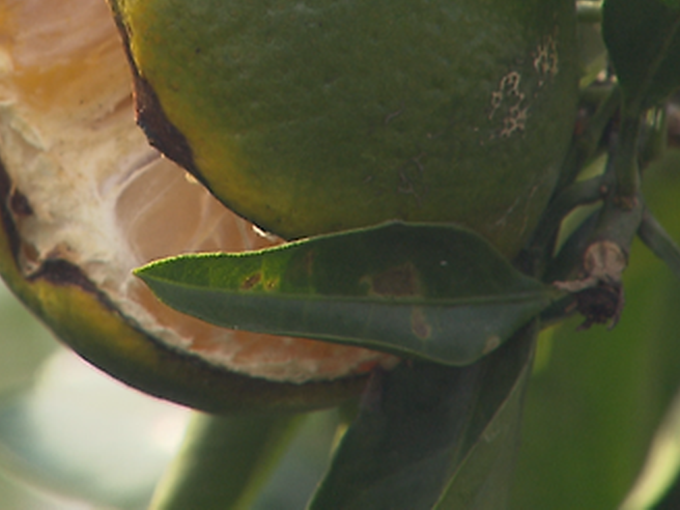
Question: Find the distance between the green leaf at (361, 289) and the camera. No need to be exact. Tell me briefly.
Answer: 0.15 m from the camera.

